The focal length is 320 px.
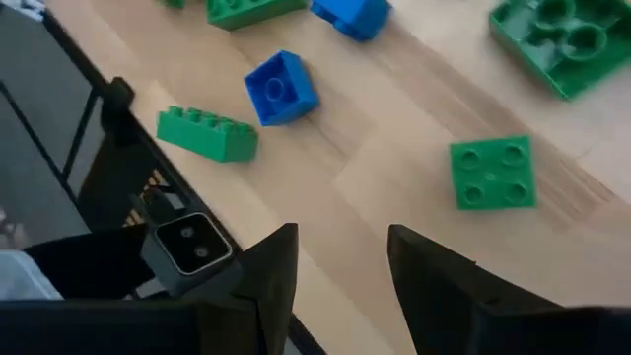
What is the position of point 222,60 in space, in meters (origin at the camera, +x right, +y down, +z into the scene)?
(-0.068, -0.085, 0.226)

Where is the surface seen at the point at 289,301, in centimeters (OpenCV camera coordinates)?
(-0.8, 3.2, 8.5)

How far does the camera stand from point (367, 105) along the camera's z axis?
182 millimetres

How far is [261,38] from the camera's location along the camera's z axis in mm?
208

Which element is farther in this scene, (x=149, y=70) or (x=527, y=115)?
(x=149, y=70)

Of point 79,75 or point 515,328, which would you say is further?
point 79,75

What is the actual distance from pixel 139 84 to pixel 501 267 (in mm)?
299

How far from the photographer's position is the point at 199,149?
0.206 metres

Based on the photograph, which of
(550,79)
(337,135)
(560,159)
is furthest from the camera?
(337,135)

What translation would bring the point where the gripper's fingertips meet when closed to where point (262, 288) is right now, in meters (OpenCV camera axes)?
(-0.021, 0.003, -0.047)

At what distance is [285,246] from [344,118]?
0.122 m

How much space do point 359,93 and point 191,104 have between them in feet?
0.451

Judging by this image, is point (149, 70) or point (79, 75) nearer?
point (149, 70)

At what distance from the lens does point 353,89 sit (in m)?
0.184

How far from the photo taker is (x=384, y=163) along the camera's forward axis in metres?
0.182

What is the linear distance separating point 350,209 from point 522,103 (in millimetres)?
105

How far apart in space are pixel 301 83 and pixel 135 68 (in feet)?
0.583

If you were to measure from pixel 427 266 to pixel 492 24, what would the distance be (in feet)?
0.371

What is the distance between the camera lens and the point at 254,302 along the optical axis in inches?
2.26

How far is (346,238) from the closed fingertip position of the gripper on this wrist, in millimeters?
94

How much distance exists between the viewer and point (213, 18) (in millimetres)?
198

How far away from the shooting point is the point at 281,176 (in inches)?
8.54

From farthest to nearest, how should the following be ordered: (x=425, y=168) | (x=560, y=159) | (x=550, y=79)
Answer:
(x=425, y=168)
(x=560, y=159)
(x=550, y=79)

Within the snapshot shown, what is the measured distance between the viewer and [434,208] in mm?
173

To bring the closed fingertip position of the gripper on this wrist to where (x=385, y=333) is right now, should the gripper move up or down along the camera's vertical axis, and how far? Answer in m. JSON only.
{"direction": "down", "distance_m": 0.077}

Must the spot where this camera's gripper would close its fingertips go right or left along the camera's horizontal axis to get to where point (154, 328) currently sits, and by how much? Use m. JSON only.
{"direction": "left", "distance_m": 0.029}

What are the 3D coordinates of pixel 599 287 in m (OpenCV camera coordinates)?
(0.128, 0.049, 0.143)
